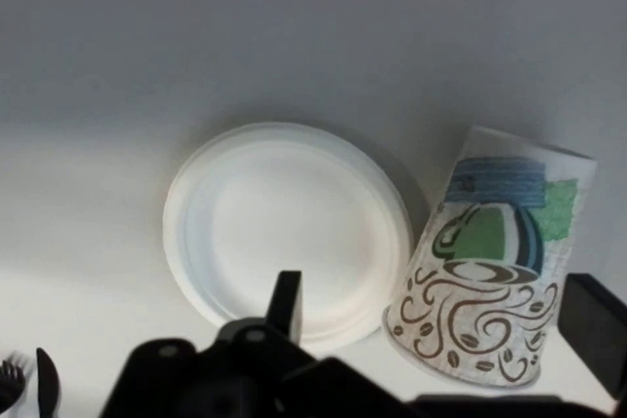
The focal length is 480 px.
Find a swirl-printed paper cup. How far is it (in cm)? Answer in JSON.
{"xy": [472, 313], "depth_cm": 22.2}
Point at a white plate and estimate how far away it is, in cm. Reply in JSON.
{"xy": [285, 203], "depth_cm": 29.1}
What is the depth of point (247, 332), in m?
0.114
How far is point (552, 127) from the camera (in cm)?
25.7
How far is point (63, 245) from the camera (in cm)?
32.4
